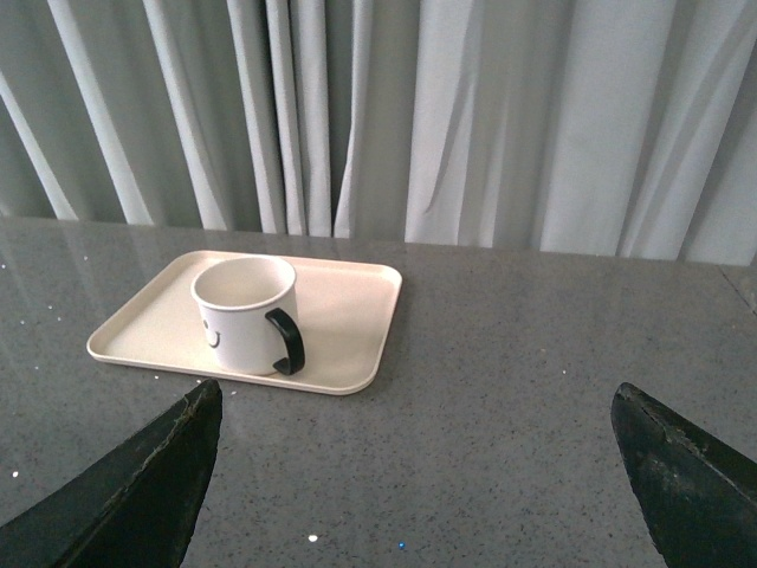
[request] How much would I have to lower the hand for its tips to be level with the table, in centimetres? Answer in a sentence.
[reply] The tool tip's height over the table is 23.8 centimetres.
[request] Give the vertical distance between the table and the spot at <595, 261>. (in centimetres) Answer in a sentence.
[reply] Relative to the table, the height of the spot at <595, 261> is 0.0 centimetres.
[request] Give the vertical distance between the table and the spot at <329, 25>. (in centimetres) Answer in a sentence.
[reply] The spot at <329, 25> is 28.0 centimetres above the table.
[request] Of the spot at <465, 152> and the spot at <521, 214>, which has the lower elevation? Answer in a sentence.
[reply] Of the spot at <465, 152> and the spot at <521, 214>, the spot at <521, 214> is lower.
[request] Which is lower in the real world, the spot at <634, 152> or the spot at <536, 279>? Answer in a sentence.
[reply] Of the spot at <634, 152> and the spot at <536, 279>, the spot at <536, 279> is lower.
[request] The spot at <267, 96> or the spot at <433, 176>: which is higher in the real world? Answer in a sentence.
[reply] Of the spot at <267, 96> and the spot at <433, 176>, the spot at <267, 96> is higher.
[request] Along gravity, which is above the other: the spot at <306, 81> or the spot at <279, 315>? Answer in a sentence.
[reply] The one that's higher is the spot at <306, 81>.
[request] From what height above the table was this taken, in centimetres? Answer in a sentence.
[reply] The lens's height over the table is 31.1 centimetres.
